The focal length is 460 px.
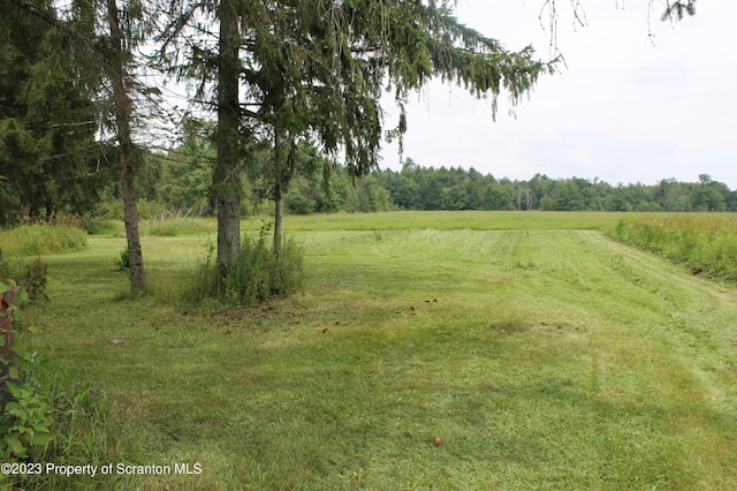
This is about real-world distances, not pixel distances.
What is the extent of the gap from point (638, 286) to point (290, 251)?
7.06 m

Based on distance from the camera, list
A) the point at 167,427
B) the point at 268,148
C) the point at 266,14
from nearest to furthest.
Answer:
the point at 167,427 < the point at 266,14 < the point at 268,148

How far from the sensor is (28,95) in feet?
23.9

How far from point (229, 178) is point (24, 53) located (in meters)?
4.54

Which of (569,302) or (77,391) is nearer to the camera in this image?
(77,391)

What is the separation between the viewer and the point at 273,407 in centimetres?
365

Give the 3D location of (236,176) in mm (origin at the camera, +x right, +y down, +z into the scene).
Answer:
(-1908, -992, 6691)

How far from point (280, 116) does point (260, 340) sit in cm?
296

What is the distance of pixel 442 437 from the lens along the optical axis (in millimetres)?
3209

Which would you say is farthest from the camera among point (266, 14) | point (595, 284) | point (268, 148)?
point (595, 284)

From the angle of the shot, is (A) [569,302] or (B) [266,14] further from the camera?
(A) [569,302]

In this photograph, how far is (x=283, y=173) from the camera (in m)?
7.14

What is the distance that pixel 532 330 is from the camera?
5879mm

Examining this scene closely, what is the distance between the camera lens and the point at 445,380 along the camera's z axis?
423cm

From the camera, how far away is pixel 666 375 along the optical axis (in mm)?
4422

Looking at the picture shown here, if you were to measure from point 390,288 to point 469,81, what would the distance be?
4.50 metres

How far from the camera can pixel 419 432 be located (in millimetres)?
3266

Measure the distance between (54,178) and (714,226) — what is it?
18.1 metres

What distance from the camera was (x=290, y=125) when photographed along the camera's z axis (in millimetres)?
6242

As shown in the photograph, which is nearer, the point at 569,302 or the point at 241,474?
the point at 241,474

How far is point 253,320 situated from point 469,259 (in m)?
9.71

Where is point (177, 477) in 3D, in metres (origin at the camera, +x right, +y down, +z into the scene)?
(-1.07, 1.30, 2.60)

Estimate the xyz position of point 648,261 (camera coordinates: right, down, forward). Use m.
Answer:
(8.20, 0.45, 13.52)
